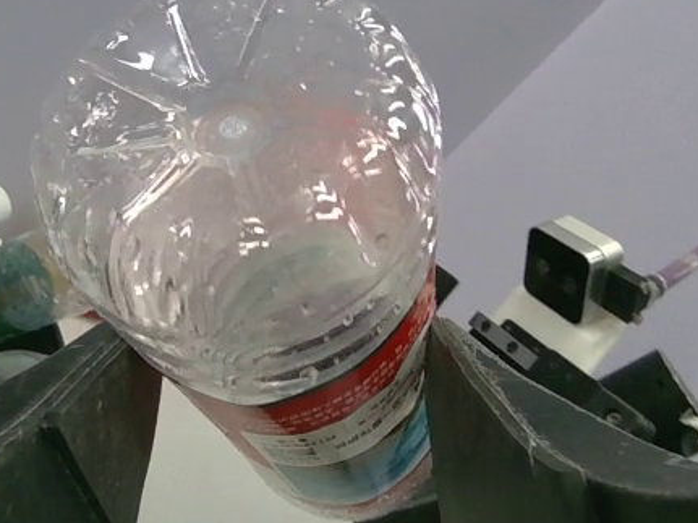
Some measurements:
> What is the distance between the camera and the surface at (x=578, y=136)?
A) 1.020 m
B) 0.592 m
A)
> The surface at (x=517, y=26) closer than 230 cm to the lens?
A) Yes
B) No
A)
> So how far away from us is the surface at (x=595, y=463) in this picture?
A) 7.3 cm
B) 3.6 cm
A)
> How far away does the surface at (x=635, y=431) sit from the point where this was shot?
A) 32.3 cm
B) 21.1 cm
A)
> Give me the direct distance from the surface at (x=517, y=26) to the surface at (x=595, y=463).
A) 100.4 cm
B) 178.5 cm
A)
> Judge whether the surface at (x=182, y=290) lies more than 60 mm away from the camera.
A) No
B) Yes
B)
